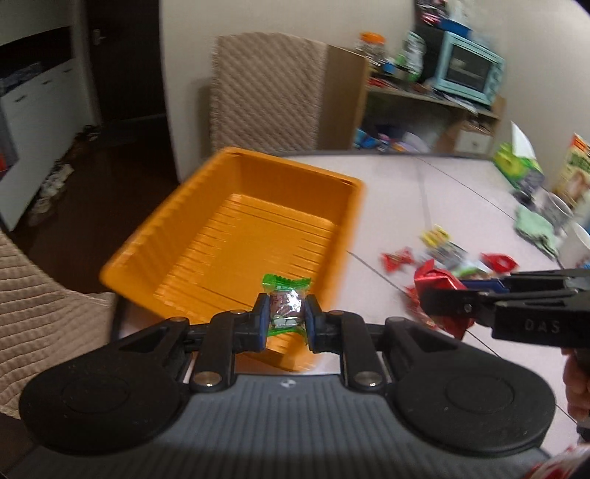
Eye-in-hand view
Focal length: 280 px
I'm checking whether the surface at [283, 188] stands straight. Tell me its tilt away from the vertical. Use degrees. Approx. 15 degrees.
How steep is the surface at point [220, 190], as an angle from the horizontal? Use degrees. Approx. 77 degrees.
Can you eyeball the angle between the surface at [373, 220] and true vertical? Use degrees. Approx. 90 degrees.
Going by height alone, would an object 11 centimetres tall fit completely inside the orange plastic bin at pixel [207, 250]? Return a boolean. False
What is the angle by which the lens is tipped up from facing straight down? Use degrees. Approx. 44 degrees.
